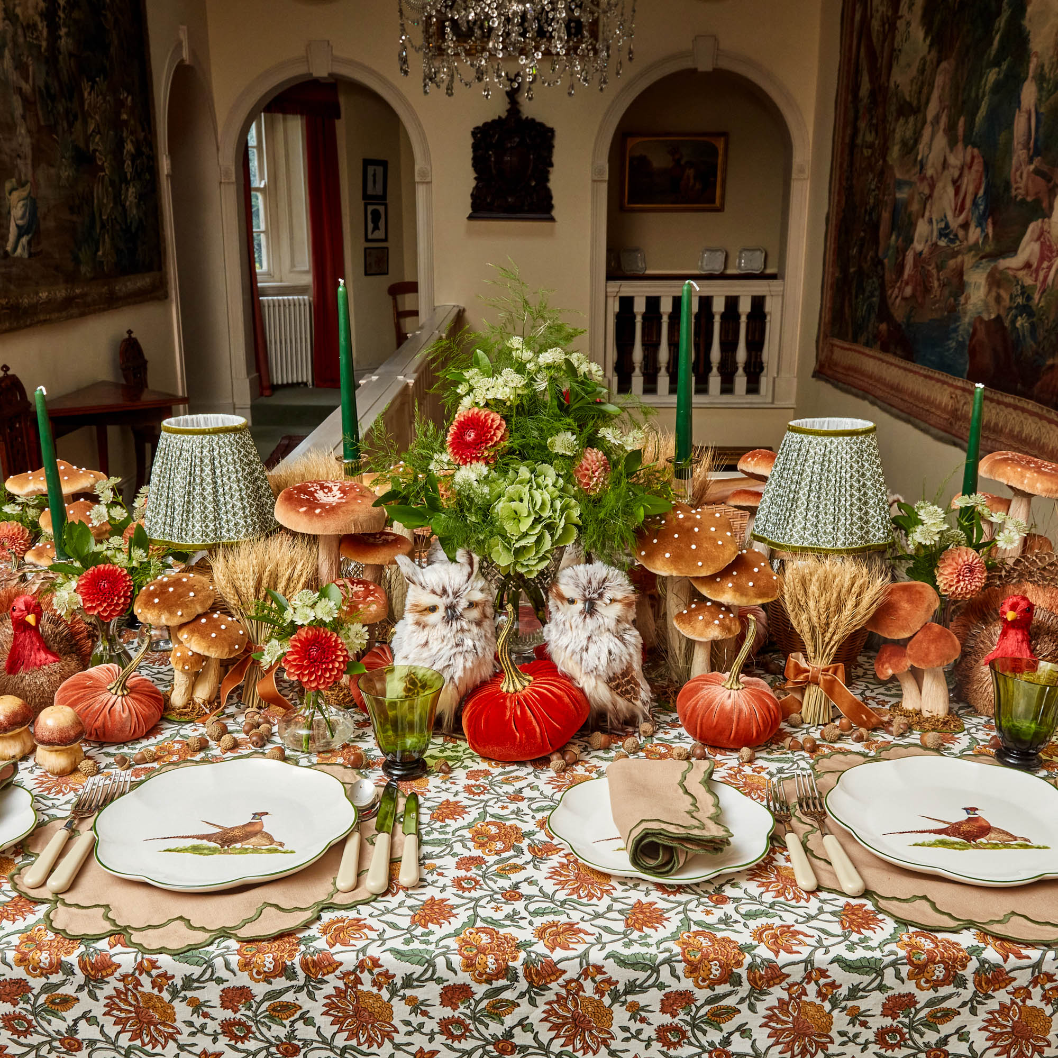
[request] How much distance separates the camera from the owl figurine near (446, 625)?
[reply] Somewhere near 1.80 meters.
[request] Along the viewing direction, how far away is the green taper candle near (346, 385)?
[reply] Roughly 2.00 meters.
[request] Out of the scalloped edge placemat near (198, 910) and the floral arrangement near (526, 445), which is closer in?
[reply] the scalloped edge placemat
[request] depth from camera for the wheat sheaf bundle near (829, 609)
[reply] Around 1.86 meters.
[request] How far into the scene is the white plate with green rim near (223, 824), counting from the camera?
[reply] 1.63 meters, roughly.
[request] Work out how far the point at (458, 763) is from the camera's viewpoint.
[reply] Somewhere near 1.79 meters.
[request] Is the point at (981, 636) in excess of 1 meter from the lens?
[reply] yes
